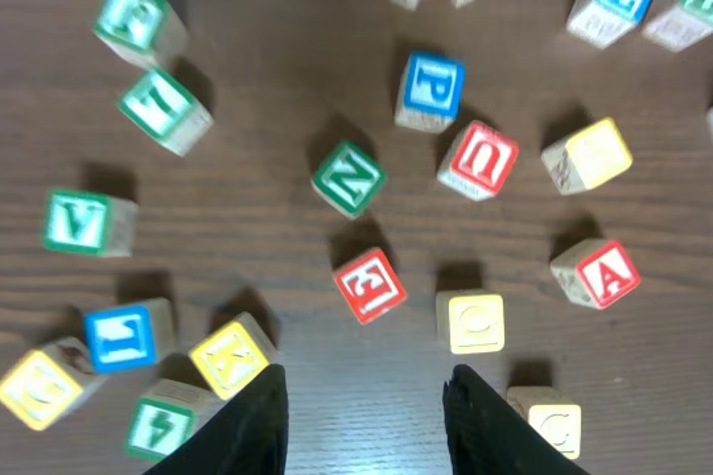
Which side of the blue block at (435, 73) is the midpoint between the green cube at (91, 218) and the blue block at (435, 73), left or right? Left
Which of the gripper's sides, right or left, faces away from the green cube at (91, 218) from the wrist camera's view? Right
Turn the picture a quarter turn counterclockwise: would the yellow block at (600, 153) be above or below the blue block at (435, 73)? Above
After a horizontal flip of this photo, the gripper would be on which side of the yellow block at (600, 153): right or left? Right
